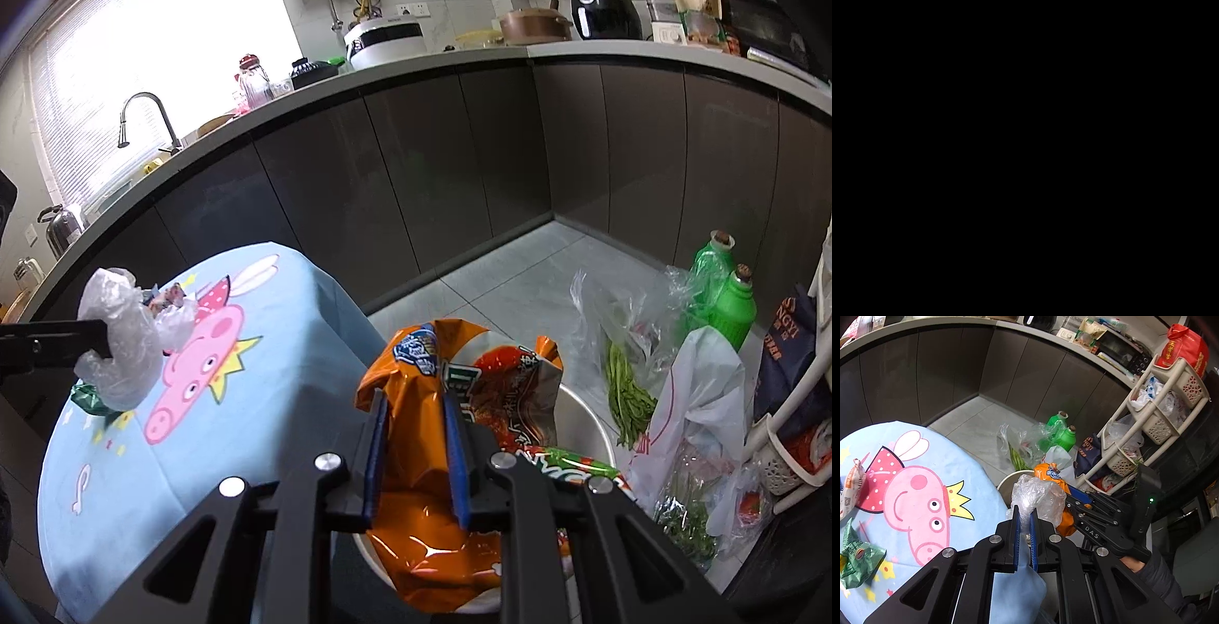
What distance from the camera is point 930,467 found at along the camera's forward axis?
206 mm

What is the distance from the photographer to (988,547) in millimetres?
70

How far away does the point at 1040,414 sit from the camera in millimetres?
1251

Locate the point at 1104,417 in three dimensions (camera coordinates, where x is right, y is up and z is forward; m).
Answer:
(0.582, 0.408, 1.027)

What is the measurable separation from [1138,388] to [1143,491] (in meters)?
0.840

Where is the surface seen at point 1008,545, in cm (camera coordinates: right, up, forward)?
(-1.1, -4.1, 7.6)

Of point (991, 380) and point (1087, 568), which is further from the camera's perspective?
point (991, 380)

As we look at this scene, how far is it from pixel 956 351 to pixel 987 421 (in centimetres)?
63.2

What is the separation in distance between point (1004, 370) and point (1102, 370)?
0.771 m

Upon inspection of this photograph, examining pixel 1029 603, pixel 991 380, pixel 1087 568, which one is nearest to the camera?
pixel 1087 568

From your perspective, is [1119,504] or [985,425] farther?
[985,425]

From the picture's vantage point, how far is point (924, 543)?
0.474 ft

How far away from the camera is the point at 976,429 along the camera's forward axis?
1.075 meters

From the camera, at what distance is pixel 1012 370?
1.036m

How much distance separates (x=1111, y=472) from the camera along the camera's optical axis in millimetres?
841

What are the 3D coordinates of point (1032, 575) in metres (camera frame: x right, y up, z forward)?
(0.006, -0.150, 0.177)

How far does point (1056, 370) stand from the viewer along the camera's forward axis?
925 mm

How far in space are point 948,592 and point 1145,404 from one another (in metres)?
0.784

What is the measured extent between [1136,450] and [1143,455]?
0.088m

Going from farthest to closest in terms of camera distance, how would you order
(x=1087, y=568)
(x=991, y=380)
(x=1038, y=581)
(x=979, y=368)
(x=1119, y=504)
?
(x=991, y=380), (x=979, y=368), (x=1119, y=504), (x=1038, y=581), (x=1087, y=568)

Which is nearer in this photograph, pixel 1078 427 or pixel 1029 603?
pixel 1029 603

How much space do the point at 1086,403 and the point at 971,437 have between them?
2.913ft

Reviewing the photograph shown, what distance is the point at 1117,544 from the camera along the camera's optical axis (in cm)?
13.8
